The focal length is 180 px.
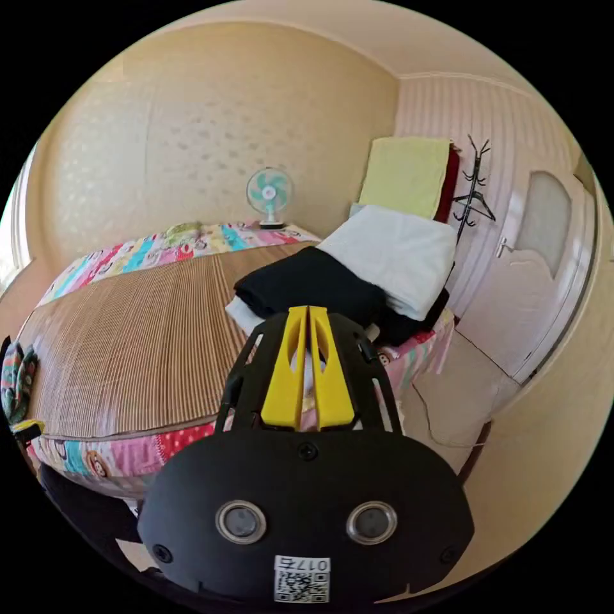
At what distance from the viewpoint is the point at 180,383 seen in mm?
337

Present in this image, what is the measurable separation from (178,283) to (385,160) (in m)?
1.850

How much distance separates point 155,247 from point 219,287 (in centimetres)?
78.6

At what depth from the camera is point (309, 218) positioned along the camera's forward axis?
1.594 metres

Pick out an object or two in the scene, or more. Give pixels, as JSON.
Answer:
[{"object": "white folded cloth", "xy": [246, 314]}, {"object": "small fan", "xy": [270, 195]}]

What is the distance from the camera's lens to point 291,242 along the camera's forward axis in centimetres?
113.3

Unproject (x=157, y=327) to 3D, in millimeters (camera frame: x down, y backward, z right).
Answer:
(36, -445, -462)

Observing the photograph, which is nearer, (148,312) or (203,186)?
(148,312)

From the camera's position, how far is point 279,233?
1261 millimetres

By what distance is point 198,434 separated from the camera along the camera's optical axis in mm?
268

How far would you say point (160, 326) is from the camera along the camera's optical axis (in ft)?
1.478

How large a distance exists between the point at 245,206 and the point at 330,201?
821 mm

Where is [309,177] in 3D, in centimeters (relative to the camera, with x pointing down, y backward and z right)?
(-123.2, -133.9, 2.6)

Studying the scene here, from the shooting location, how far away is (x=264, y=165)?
1167mm

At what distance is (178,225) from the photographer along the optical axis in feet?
3.460

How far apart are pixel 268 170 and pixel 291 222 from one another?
0.522m

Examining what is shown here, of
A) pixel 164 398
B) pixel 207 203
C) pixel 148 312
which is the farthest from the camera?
pixel 207 203

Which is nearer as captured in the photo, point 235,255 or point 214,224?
point 235,255
